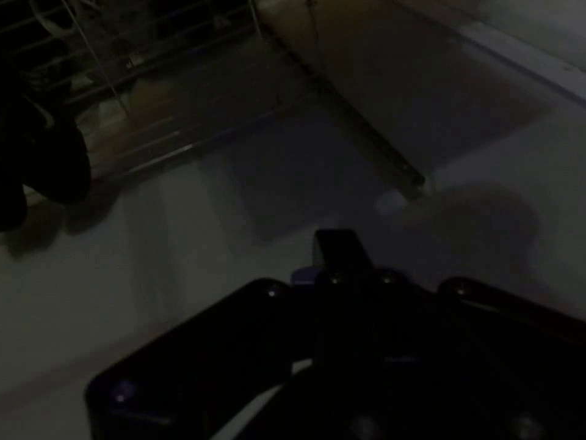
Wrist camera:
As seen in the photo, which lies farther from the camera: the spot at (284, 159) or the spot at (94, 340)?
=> spot at (284, 159)
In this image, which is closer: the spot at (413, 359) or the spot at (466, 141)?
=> spot at (413, 359)
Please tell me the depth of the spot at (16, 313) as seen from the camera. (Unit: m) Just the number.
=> 0.580
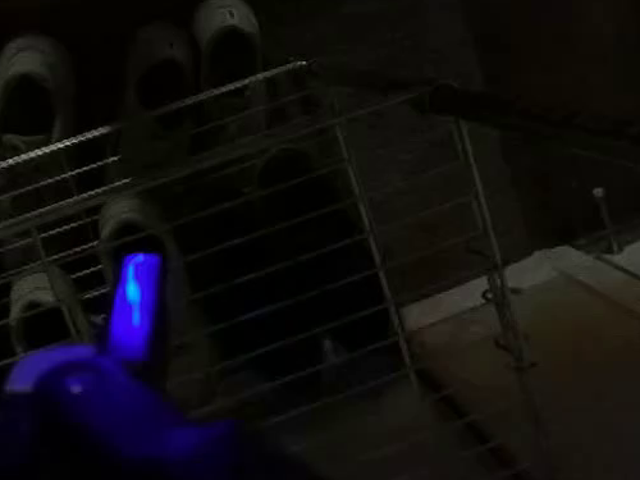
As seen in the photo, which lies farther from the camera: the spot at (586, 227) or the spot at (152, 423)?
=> spot at (586, 227)
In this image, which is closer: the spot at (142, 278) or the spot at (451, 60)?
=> spot at (142, 278)
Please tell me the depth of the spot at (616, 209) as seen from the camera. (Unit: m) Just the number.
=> 1.177
